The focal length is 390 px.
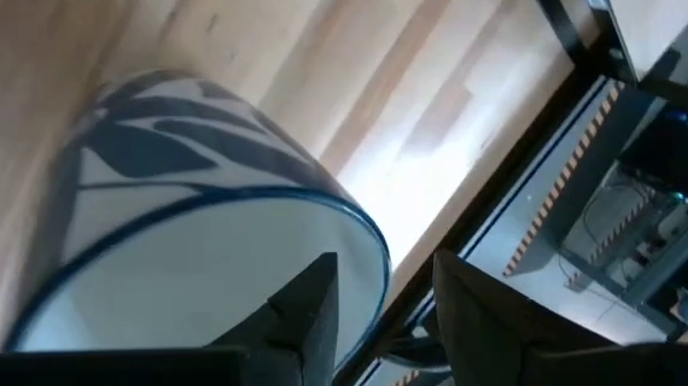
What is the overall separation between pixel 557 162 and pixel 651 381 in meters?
0.288

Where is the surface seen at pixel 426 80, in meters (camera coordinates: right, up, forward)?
(0.045, 0.061, 0.212)

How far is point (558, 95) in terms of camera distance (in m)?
0.275

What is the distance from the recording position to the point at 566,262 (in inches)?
109.92

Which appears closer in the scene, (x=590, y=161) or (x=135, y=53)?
(x=135, y=53)

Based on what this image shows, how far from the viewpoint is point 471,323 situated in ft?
0.258

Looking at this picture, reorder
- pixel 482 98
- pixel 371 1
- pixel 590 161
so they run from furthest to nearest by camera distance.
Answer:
pixel 590 161 > pixel 482 98 > pixel 371 1

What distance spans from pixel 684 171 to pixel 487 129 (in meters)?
2.789

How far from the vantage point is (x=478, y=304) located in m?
0.075

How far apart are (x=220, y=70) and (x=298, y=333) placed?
0.419 feet

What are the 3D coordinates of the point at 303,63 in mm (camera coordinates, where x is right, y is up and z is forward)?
(-18, 57, 174)

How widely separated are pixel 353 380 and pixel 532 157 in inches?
8.99

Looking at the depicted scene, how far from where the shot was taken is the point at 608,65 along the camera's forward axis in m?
0.242

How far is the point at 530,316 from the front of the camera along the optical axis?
67 mm

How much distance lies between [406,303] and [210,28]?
24.2cm

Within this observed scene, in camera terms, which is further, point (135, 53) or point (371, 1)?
point (371, 1)

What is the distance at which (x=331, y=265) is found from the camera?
93mm

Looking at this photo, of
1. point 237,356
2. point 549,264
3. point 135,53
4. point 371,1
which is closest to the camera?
point 237,356

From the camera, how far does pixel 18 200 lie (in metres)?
0.148

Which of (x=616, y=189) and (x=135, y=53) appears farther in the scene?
(x=616, y=189)

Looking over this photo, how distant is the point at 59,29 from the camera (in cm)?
12.8

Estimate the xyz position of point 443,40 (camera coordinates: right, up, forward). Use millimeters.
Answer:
(52, 80, 204)

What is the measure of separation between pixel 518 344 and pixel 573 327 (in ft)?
0.035
